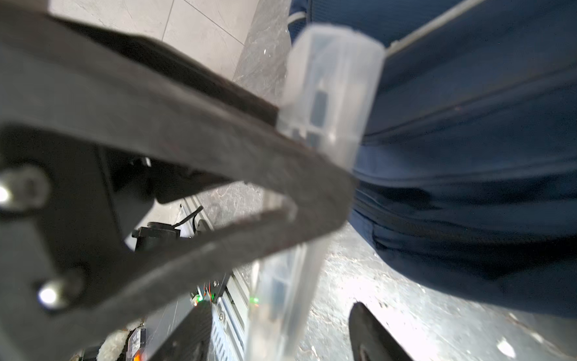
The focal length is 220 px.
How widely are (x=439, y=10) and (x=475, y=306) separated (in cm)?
17.3

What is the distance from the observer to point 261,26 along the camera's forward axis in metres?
0.530

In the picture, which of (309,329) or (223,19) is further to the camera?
(223,19)

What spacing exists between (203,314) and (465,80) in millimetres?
150

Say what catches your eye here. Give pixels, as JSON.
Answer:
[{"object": "clear plastic case", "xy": [331, 91]}]

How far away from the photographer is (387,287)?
0.189m

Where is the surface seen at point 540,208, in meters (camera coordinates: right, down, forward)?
(0.104, 0.011, 0.093)

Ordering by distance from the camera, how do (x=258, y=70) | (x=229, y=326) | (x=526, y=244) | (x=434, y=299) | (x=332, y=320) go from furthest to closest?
(x=258, y=70) → (x=229, y=326) → (x=332, y=320) → (x=434, y=299) → (x=526, y=244)

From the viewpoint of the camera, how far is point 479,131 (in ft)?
0.349

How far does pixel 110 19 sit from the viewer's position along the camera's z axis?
49.1cm

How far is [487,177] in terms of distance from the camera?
0.106 metres

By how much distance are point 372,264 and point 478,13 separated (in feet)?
0.577

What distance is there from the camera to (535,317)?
0.420 ft

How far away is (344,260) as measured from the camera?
8.89 inches

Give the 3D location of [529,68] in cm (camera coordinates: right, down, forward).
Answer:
(9.8, -4.2, 9.3)

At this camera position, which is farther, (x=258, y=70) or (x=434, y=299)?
(x=258, y=70)

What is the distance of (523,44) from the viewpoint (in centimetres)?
9.5

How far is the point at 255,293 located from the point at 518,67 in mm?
138
